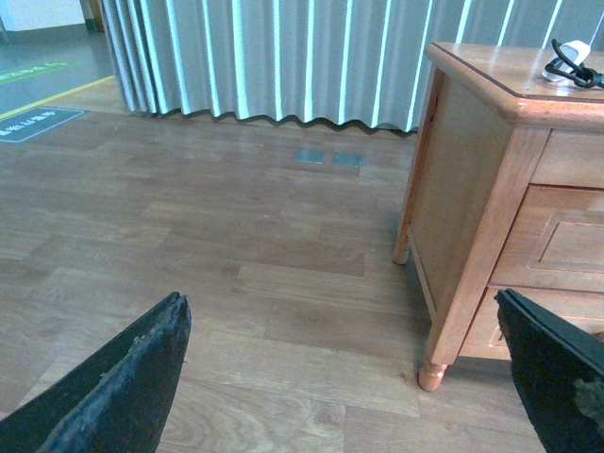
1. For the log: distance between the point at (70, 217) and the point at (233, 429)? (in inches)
approximately 34.7 in
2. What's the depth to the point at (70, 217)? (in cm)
approximately 114.1 cm
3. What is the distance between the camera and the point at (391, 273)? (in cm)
approximately 96.7 cm
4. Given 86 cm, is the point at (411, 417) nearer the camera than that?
yes
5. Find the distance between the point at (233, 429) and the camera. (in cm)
approximately 60.5 cm
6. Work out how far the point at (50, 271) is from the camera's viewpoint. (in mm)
approximately 927 mm
